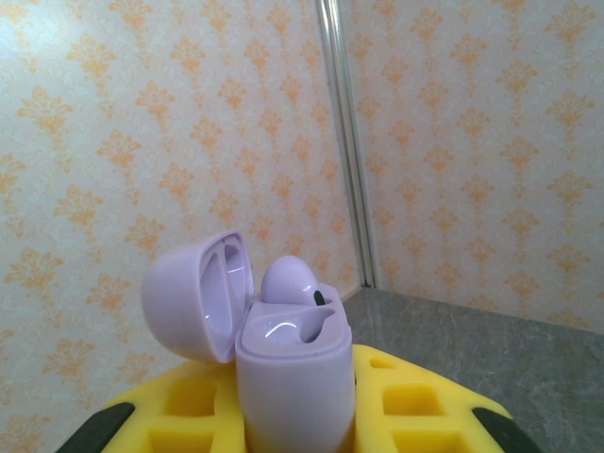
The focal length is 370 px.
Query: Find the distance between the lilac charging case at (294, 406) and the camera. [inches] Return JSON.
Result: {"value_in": 2.4}
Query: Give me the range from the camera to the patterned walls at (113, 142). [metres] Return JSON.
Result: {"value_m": 0.509}
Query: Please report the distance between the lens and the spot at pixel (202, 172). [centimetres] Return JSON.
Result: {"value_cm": 60.7}
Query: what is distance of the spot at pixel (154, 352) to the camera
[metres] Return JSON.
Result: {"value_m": 0.563}
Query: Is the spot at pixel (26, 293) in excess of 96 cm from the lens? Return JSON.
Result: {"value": false}
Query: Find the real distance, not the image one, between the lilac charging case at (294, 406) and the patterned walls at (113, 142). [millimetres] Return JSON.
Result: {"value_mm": 534}
